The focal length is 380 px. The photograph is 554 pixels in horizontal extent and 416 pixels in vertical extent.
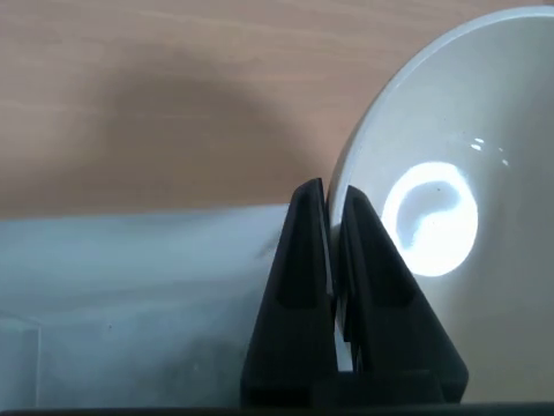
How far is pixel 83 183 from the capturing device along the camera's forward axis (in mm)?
188

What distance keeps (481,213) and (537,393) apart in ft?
0.256

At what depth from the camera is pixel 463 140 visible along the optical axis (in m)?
0.159

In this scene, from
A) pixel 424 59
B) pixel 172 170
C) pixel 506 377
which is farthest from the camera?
pixel 172 170

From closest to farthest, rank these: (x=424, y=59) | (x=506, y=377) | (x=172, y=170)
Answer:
(x=424, y=59)
(x=506, y=377)
(x=172, y=170)

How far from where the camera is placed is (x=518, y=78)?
0.134m

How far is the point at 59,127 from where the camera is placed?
0.195 metres

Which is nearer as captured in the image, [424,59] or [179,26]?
[424,59]

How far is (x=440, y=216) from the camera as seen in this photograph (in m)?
0.170

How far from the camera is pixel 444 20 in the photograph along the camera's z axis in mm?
369

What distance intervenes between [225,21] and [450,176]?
0.190 m

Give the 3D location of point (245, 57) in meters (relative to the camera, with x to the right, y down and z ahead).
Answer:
(-0.021, -0.102, 0.257)

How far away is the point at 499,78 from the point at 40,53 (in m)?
0.224

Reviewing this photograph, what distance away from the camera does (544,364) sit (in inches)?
5.76

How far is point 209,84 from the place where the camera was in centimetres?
23.7

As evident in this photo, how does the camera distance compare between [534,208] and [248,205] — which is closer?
[534,208]

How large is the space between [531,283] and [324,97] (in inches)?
6.84

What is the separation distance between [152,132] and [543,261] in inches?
8.10

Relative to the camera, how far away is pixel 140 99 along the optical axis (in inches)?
8.55

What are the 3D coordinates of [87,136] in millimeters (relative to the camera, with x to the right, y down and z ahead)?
(-96, -36, 198)

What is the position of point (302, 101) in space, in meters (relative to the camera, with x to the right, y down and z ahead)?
(0.018, -0.074, 0.259)

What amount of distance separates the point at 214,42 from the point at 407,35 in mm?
188
